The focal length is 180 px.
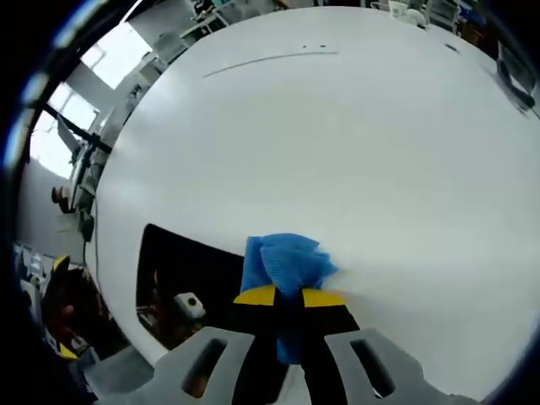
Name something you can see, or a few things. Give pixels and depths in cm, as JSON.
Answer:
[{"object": "cleaning cloth", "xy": [282, 261], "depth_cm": 10.4}]

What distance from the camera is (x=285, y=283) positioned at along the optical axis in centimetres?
10.0

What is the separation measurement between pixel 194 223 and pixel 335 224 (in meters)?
0.144

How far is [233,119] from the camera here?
0.210 m

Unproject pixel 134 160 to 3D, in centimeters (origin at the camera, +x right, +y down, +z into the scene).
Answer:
(-32.2, -10.0, 28.5)

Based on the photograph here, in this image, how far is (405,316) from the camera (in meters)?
0.097

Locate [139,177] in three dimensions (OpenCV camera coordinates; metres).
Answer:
(-0.262, -0.053, 0.252)

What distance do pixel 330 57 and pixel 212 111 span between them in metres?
0.212

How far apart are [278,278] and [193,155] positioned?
0.640ft

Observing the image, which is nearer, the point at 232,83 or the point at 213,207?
the point at 213,207

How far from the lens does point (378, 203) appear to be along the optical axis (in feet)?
0.432

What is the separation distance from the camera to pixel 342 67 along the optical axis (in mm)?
192

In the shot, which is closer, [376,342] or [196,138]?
[376,342]

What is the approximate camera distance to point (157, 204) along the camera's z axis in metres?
0.209

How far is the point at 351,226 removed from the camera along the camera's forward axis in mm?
133

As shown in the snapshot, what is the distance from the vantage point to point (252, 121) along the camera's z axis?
19.9cm

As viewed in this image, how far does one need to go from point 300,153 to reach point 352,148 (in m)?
0.050

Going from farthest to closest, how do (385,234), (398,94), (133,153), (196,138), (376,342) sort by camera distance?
(133,153) > (196,138) > (398,94) > (385,234) > (376,342)
